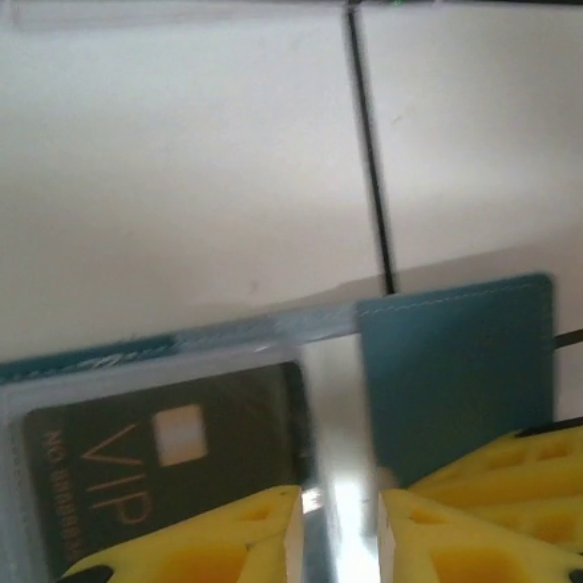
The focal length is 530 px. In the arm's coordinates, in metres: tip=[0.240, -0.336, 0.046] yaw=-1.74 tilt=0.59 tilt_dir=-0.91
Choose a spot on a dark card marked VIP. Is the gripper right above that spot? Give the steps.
Dark card marked VIP: at (164, 452)
Spot straight below the gripper: (291, 470)
Error right in the image ~ -0.027 m
Error up in the image ~ 0.006 m
Image right, in the arm's axes = (cos(yaw), sin(yaw)) = (cos(-1.74), sin(-1.74)) = (-0.168, -0.986)
Image up, in the arm's axes = (-sin(yaw), cos(yaw)) = (0.986, -0.168)
Move = error right * image right + error up * image up = -0.027 * (-0.168, -0.986) + 0.006 * (0.986, -0.168) = (0.010, 0.026) m
Goal = tip + move = (0.240, -0.336) + (0.010, 0.026) = (0.250, -0.310) m
Distance to move = sqrt(0.010**2 + 0.026**2) = 0.028 m
Lined up (within 0.02 m)? 0.028 >= 0.02, so no
